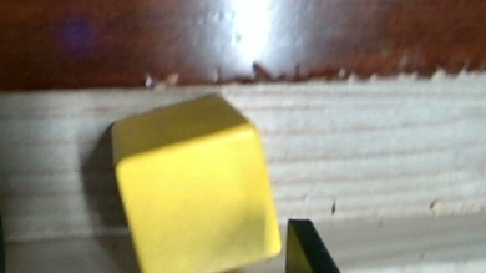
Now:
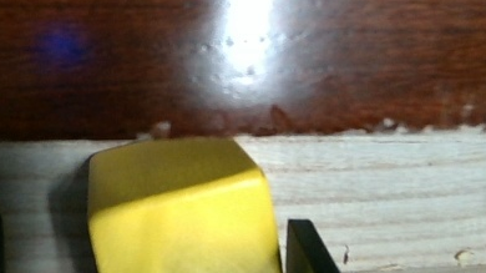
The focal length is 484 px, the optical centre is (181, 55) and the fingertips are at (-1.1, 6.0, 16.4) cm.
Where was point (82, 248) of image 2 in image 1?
[107, 202]
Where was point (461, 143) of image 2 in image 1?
[431, 108]
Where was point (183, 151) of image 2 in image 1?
[190, 114]
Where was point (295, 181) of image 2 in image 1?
[287, 142]
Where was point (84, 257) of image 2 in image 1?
[108, 209]
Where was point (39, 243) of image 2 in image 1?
[70, 199]
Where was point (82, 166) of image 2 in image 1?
[105, 133]
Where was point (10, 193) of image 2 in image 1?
[46, 157]
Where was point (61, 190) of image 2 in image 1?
[88, 153]
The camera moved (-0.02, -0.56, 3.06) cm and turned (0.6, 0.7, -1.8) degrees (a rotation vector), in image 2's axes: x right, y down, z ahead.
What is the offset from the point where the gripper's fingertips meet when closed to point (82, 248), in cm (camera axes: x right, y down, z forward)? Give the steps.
In image 1: (107, 202)
Lens distortion: small
Without the rotation = (107, 202) rotated by (-0.6, -0.7, 1.8) degrees = (96, 205)
Parallax in y = 205 − 248 = -43 px
Pixels from centre = 205 − 55 = 150 px
Depth = (focal length × move down − pixels from centre × move ahead) / parallax = (484 × (-0.56) − 150 × 3.06) / (-43) = (-271.04 − 459) / (-43) = -730.04 / (-43) = 17.0 cm
Right of the camera = (x − centre x) × depth / focal length = (82 − 181) × 17.0 / 484 = -3.5 cm
Down from the camera = (y − centre y) × depth / focal length = (248 − 55) × 17.0 / 484 = 6.8 cm
From the fingertips = (right, down, depth) − fingertips = (-3.5, 6.8, 17.0) − (-1.1, 6.0, 16.4) = (-2.4, 0.8, 0.6) cm
Between the fingers? maybe
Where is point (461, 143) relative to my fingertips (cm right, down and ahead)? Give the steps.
In image 1: (431, 108)
Lens distortion: small
Without the rotation = (431, 108) rotated by (-0.6, -0.7, 1.8) degrees = (422, 120)
Parallax in x = 422 − 461 = -39 px
Pixels from centre = 422 − 181 = 241 px
Depth = (focal length × move right − pixels from centre × move ahead) / parallax = (484 × (-0.02) − 241 × 3.06) / (-39) = (-9.68 − 737.46) / (-39) = -747.14 / (-39) = 19.2 cm
Right of the camera = (x − centre x) × depth / focal length = (461 − 181) × 19.2 / 484 = 11.1 cm
Down from the camera = (y − centre y) × depth / focal length = (143 − 55) × 19.2 / 484 = 3.5 cm
From the fingertips = (right, down, depth) − fingertips = (11.1, 3.5, 19.2) − (-1.1, 6.0, 16.4) = (12.2, -2.5, 2.8) cm
Between the fingers? no
